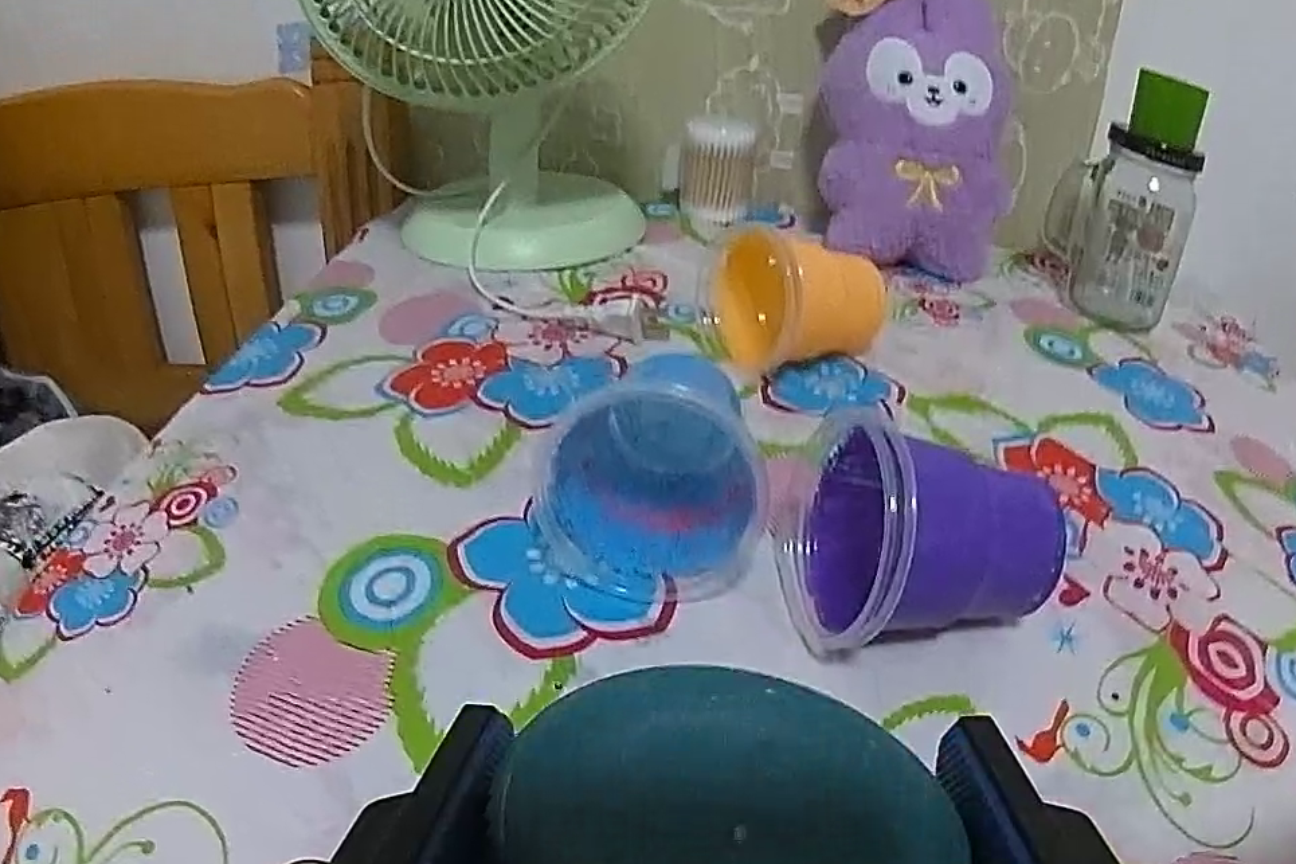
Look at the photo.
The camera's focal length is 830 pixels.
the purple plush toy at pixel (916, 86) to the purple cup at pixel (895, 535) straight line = 41.3 cm
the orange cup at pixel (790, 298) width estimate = 6.4 cm
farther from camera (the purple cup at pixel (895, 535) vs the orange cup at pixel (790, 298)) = the orange cup
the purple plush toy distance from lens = 50.5 cm
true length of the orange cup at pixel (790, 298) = 9.3 cm
